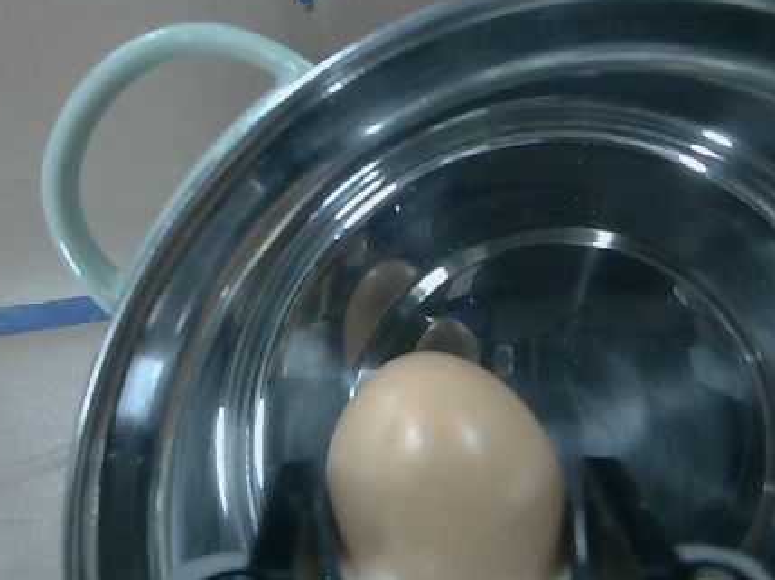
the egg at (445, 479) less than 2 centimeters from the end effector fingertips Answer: Yes
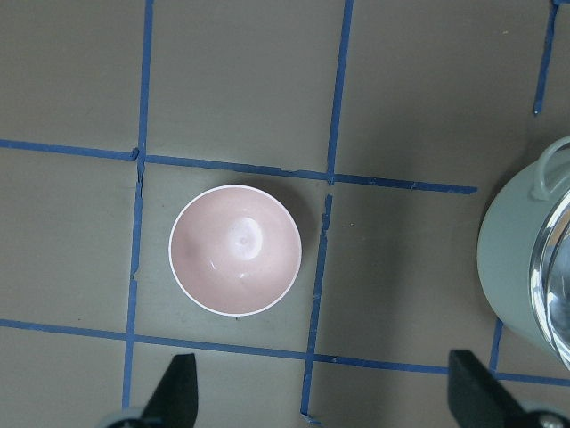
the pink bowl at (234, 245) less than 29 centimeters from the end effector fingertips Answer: No
